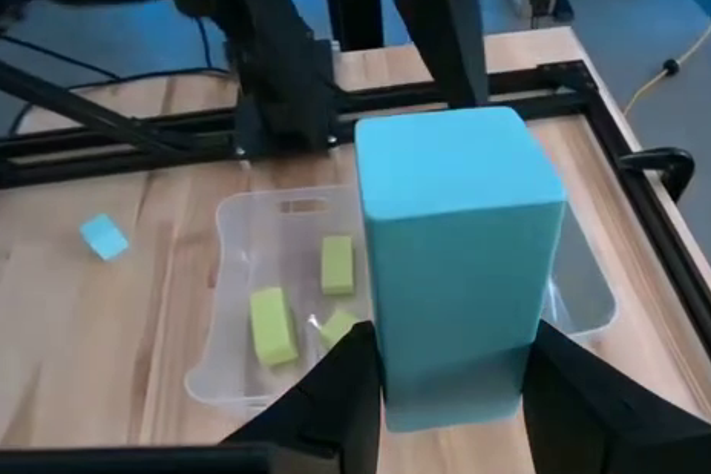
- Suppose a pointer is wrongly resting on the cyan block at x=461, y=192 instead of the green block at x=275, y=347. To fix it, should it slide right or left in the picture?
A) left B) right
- A
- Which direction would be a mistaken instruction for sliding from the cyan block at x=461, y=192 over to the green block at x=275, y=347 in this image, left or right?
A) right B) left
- A
